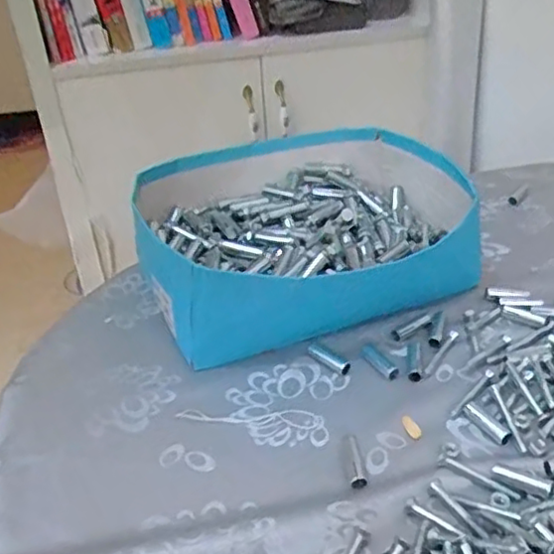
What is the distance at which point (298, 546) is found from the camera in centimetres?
38.3

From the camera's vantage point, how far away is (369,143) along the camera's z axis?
2.302 ft

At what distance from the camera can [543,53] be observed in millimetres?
1276

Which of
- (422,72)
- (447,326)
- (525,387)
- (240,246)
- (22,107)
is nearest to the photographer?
(525,387)

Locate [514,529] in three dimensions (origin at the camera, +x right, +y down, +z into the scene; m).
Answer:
(0.139, 0.148, 0.364)

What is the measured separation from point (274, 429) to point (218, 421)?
0.043 m

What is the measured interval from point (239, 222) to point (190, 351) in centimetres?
16.7

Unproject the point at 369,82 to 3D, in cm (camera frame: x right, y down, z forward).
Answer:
(18.7, -38.7, 131.6)

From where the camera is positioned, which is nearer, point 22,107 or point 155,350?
point 155,350

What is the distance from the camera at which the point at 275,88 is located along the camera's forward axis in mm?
1272

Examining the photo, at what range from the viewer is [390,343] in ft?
1.768

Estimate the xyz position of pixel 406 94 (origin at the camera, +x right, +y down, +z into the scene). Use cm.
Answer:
(26.6, -37.1, 133.6)

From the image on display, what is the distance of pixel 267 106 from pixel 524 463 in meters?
0.999

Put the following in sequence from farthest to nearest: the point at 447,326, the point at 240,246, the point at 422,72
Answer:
the point at 422,72, the point at 240,246, the point at 447,326

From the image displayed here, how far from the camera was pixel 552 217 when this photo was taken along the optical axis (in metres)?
0.714

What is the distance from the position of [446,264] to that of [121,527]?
33.0cm

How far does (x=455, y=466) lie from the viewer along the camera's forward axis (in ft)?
1.382

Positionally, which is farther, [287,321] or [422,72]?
[422,72]

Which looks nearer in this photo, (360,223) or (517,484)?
(517,484)

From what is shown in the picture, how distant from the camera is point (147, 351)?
0.550 m

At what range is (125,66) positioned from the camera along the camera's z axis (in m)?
1.174

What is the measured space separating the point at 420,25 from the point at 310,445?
107.0 cm

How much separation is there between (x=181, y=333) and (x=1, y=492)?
0.168 m
